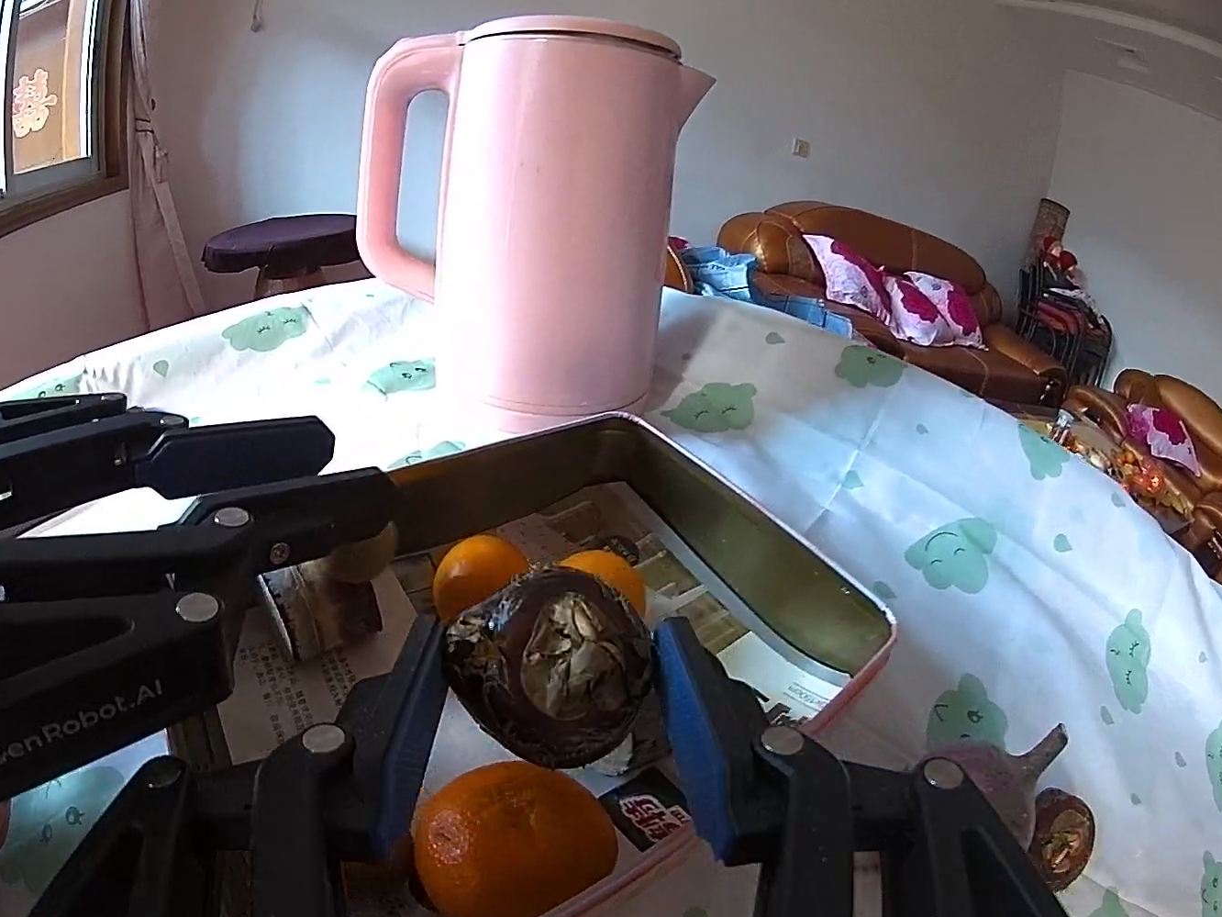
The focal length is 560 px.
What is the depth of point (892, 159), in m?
2.298
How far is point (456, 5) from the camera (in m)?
1.616
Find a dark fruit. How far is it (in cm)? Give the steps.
Location: (549, 663)
Edge pixels: (479, 723), (633, 610)
Span in the image = √((633 − 479)² + (723 − 610)²) = 191 px
Actual span ≈ 3.9 cm
Distance = focal length × actual span / span in the image = 560 × 3.9 / 191 = 11.4 cm
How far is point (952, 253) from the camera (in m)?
2.428
